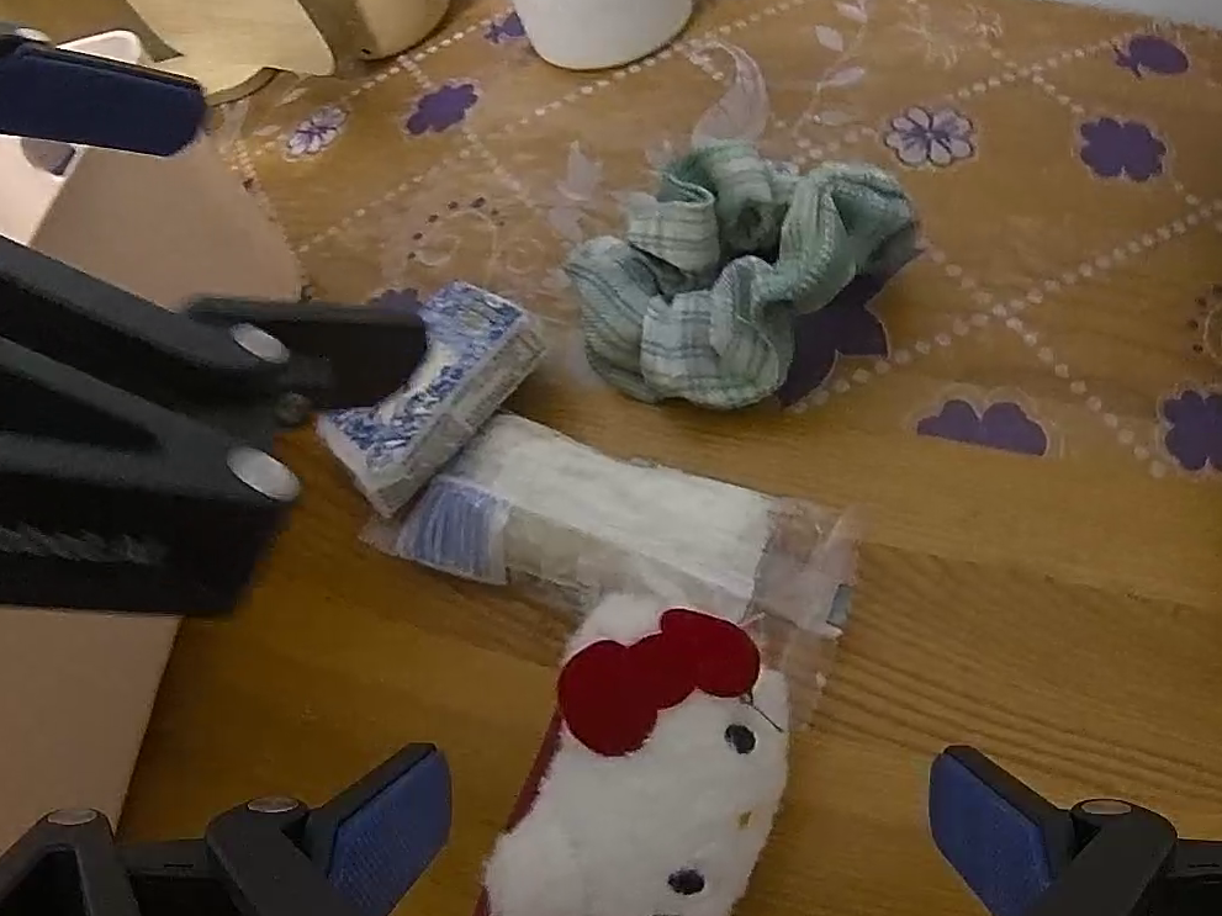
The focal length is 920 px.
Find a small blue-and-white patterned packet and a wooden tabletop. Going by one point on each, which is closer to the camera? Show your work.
Small blue-and-white patterned packet: at (443, 393), depth ≈ 22.3 cm
Wooden tabletop: at (1016, 621), depth ≈ 20.1 cm
Compare the depths: 20.1 < 22.3
Closer to the camera: wooden tabletop
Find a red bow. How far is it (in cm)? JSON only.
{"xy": [619, 697], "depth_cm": 16.3}
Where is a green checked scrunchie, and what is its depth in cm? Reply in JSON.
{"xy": [745, 289], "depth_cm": 21.1}
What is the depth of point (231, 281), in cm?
24.0
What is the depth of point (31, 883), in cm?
6.7
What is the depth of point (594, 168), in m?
0.28
